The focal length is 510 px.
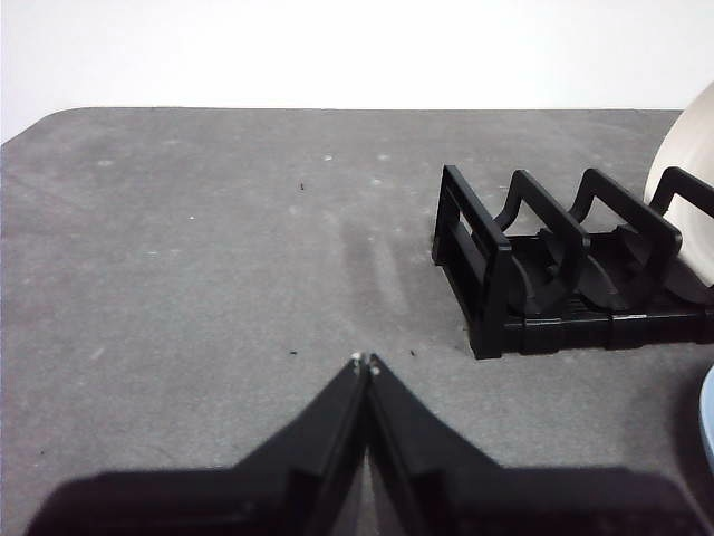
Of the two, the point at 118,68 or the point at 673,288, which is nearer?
the point at 673,288

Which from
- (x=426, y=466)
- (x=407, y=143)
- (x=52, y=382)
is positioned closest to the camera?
(x=426, y=466)

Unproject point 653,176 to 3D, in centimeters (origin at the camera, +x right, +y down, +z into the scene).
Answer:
(23.2, -7.4, 41.1)

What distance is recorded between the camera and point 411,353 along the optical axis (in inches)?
12.05

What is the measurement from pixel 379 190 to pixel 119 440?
0.33 meters

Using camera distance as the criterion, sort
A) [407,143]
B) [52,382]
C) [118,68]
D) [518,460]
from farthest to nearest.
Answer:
[118,68], [407,143], [52,382], [518,460]

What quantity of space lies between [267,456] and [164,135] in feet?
1.98

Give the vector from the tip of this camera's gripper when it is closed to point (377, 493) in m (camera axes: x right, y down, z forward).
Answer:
(0.003, 0.020, -0.027)

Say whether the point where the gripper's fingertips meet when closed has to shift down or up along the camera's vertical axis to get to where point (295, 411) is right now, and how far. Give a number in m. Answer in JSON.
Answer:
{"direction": "down", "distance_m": 0.048}

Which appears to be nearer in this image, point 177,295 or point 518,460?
point 518,460

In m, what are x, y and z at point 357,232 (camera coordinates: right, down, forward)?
(-0.007, -0.030, 0.427)

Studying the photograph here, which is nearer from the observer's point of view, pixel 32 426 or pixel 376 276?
pixel 32 426

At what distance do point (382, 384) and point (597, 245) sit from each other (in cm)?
33.2

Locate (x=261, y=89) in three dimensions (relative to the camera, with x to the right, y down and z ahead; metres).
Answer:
(-0.146, -0.252, 0.716)

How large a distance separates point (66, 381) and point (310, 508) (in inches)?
10.28

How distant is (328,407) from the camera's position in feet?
0.33

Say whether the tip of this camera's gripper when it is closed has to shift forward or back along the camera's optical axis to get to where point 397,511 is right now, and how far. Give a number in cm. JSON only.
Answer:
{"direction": "back", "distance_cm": 4.8}

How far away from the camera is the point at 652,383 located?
0.963 ft

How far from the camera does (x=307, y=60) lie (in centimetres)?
70.2

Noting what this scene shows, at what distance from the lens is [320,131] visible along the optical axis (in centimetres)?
64.2

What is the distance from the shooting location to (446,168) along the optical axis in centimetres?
36.0

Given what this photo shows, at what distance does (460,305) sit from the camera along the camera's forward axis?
0.35 meters

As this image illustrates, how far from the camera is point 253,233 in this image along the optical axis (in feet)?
1.37

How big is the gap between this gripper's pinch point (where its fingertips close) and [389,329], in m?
0.19

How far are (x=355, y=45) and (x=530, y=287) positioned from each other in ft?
1.66

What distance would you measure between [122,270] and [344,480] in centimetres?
32.4

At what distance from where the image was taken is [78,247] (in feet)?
1.28
